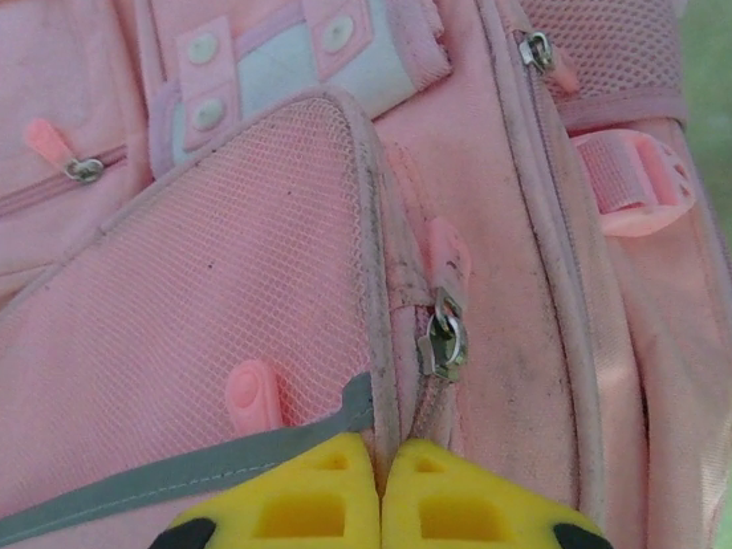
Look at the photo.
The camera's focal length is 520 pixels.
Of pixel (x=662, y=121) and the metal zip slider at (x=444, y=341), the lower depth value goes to the metal zip slider at (x=444, y=341).
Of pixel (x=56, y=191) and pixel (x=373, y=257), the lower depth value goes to pixel (x=373, y=257).
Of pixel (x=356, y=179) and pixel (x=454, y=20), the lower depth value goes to pixel (x=356, y=179).
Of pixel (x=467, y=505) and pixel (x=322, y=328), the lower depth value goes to pixel (x=467, y=505).
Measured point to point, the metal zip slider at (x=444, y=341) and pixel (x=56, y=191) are 20.7 cm apart.
